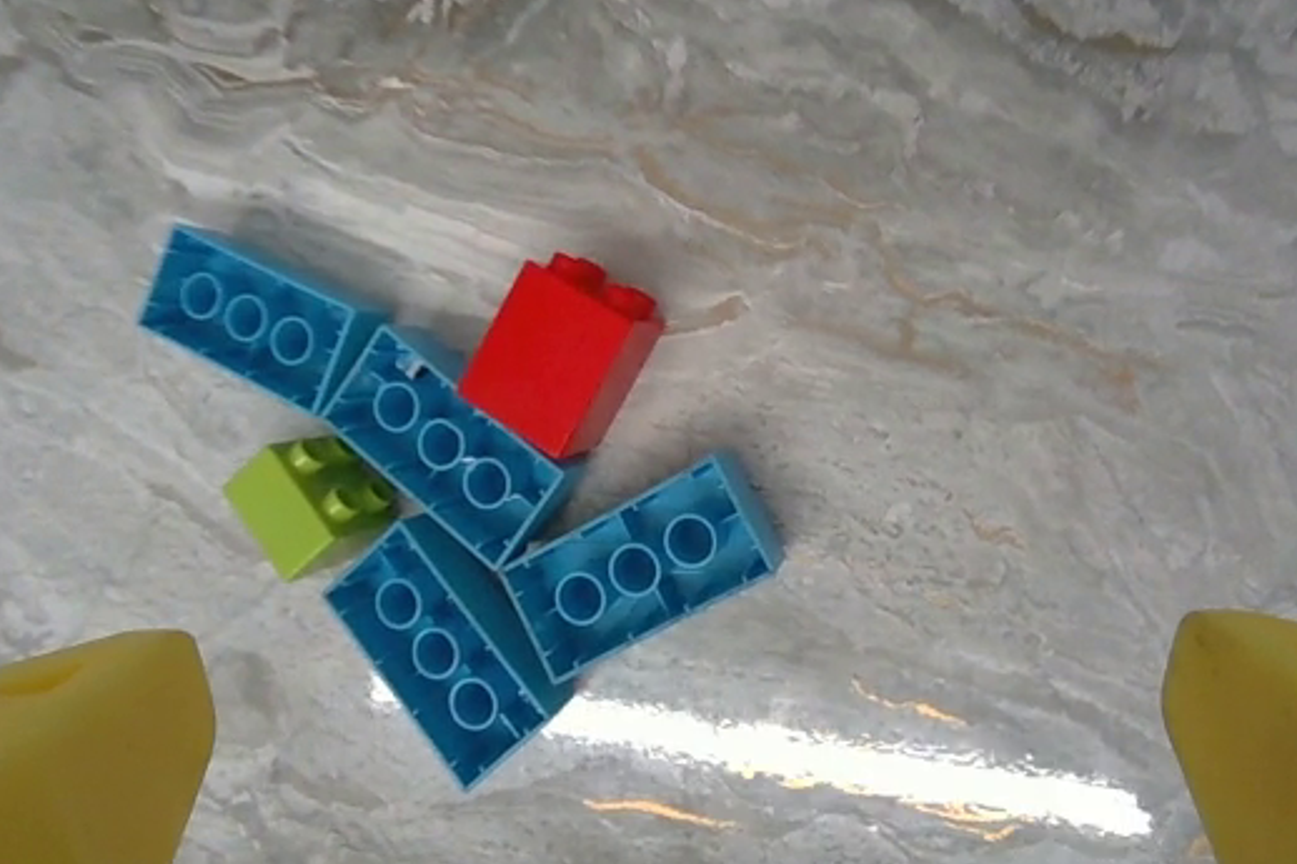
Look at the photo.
**After rotating this photo by 360 degrees, is the light blue brick at (249,311) to the left or right of the red rectangular plastic brick at (569,336)? Format: JSON**
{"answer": "left"}

**Suppose wrapping paper unrolled sideways across the frame reached the light blue brick at (249,311) first and the small blue brick at (692,542) second. Which edge, right or left, did it start at? Format: JSON**
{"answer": "left"}

